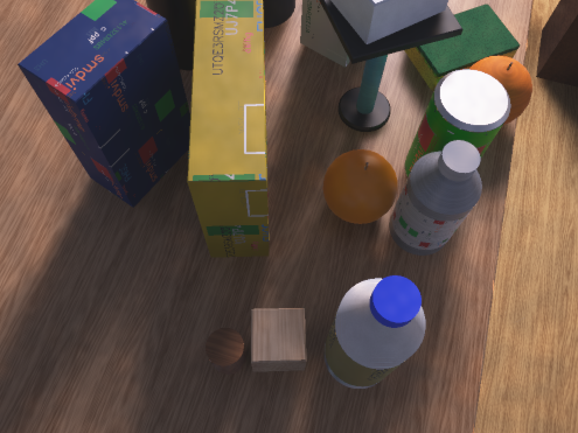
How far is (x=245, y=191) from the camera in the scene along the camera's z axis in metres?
0.394

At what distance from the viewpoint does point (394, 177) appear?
49.2 centimetres

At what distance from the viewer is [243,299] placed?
1.620ft

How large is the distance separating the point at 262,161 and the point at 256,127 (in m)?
0.030

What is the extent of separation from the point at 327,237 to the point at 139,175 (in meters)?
0.192

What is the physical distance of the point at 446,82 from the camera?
17.97 inches

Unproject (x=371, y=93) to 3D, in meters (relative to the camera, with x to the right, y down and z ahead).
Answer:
(0.086, -0.127, 0.550)

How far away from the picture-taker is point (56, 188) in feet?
1.774

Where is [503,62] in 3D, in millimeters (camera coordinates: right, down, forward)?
(219, -157, 540)

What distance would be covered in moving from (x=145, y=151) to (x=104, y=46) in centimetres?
11.2

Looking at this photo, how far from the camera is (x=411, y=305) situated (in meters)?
0.318

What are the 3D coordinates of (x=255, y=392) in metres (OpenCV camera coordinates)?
(-0.030, 0.155, 0.457)

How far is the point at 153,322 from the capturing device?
482 mm

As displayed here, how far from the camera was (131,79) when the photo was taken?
1.383 feet

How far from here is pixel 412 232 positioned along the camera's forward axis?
0.483 meters
